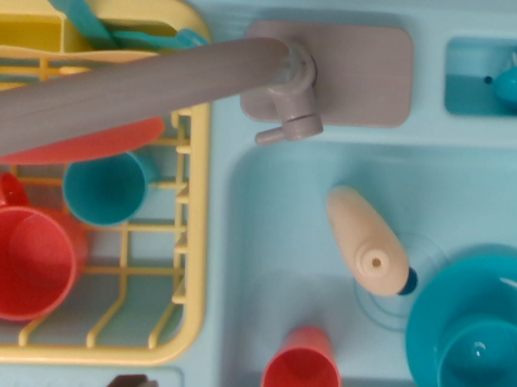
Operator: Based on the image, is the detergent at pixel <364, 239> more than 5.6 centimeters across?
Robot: no
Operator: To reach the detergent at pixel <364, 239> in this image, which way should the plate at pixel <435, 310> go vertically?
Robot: up
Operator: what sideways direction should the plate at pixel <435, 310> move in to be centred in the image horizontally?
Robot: left
